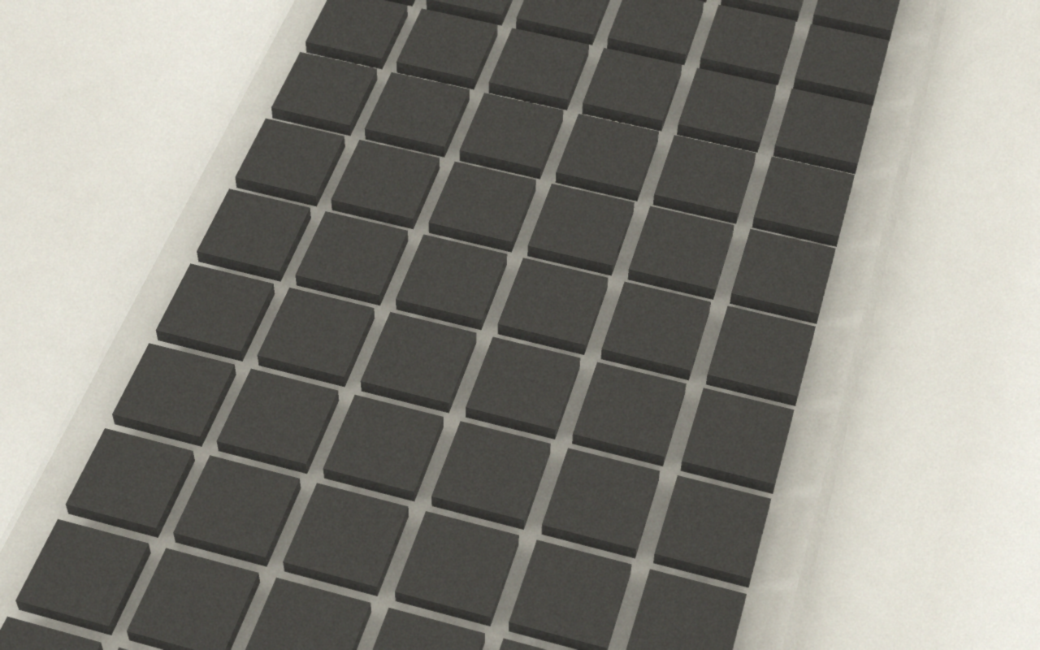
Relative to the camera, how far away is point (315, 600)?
1.047 ft

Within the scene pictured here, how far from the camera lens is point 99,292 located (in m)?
0.38

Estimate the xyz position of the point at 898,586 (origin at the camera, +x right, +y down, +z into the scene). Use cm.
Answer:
(6.5, 4.5, 34.2)

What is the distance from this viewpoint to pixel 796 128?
385 mm

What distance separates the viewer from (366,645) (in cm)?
31.8

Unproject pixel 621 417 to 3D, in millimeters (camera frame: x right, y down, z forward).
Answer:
(17, 16, 342)

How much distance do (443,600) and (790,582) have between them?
5.7cm

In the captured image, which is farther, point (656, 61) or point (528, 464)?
point (656, 61)

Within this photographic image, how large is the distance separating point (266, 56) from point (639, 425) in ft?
0.38

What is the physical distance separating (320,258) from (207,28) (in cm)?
8.5

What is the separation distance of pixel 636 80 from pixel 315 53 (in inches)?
2.53

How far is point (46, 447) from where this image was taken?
0.36 meters

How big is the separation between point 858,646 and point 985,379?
63mm

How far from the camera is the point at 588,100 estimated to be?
38.9 cm

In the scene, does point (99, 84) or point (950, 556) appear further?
point (99, 84)

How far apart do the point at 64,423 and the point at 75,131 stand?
3.27 inches

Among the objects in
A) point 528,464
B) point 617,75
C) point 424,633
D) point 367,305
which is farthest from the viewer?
point 617,75

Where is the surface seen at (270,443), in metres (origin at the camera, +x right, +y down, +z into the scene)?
(-0.042, 0.020, 0.338)

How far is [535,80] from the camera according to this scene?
39.2 cm

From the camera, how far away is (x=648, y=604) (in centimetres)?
32.0

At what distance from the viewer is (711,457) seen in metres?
0.34

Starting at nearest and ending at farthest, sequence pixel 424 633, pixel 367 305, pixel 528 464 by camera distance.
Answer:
pixel 424 633 < pixel 528 464 < pixel 367 305
